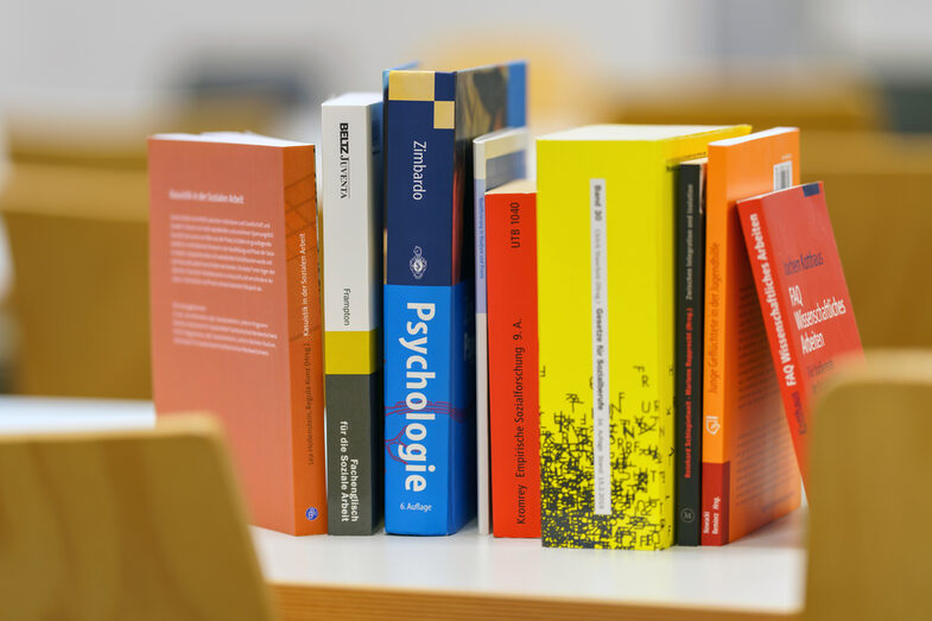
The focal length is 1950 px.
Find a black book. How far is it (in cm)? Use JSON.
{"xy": [690, 343], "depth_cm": 105.7}
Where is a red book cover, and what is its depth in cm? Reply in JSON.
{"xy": [241, 311], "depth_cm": 111.1}
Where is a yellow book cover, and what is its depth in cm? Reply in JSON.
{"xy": [609, 331], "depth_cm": 105.0}
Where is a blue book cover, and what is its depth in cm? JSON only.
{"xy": [433, 286], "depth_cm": 108.1}
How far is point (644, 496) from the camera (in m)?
1.060
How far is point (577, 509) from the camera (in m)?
1.071
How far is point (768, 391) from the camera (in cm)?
110.3
